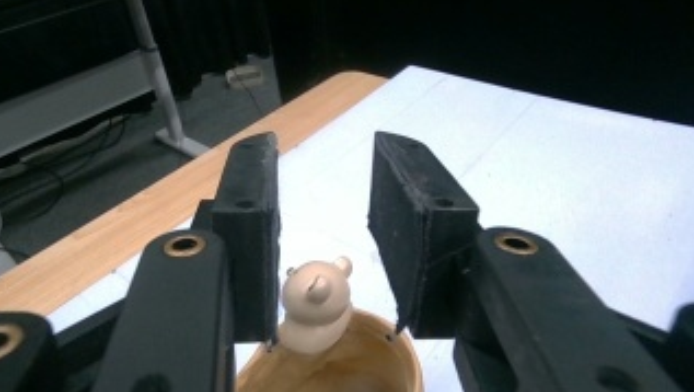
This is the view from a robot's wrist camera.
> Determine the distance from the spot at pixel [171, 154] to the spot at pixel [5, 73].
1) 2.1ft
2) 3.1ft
1
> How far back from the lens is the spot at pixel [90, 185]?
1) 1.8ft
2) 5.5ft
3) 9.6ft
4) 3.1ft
2
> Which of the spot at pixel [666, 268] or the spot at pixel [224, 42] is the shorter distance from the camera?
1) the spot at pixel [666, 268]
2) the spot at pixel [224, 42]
1
